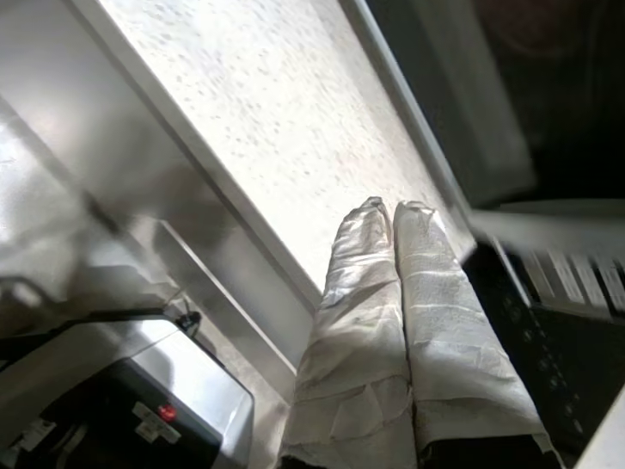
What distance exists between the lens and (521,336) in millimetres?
535

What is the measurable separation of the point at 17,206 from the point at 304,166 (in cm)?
90.4

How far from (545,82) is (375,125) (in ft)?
0.452

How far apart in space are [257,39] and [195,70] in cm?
5.0

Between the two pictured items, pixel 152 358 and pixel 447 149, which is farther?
pixel 152 358

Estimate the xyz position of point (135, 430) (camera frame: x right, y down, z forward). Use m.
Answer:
(-0.308, 0.341, 0.980)

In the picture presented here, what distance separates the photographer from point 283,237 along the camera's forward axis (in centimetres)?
40.6

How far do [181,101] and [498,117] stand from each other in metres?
0.210

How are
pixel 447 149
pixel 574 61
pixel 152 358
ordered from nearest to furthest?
1. pixel 574 61
2. pixel 447 149
3. pixel 152 358

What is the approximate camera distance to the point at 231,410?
1.049m

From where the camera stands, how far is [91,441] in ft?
3.123

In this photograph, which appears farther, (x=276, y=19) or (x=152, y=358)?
(x=152, y=358)

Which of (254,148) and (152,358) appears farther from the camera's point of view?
(152,358)

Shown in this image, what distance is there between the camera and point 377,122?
442 mm

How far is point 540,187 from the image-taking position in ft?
1.290

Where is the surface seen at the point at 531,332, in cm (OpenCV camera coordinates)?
(21.5, 9.6, 54.1)

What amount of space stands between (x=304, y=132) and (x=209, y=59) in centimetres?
8.2

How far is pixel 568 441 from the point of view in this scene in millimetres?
580

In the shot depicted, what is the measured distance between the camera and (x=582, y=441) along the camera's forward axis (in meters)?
0.591

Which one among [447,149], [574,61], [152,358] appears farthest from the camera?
[152,358]

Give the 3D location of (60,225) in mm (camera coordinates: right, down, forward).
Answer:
(-505, -18, 1151)

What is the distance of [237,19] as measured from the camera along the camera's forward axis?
38.4 centimetres

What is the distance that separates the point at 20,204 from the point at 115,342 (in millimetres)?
371
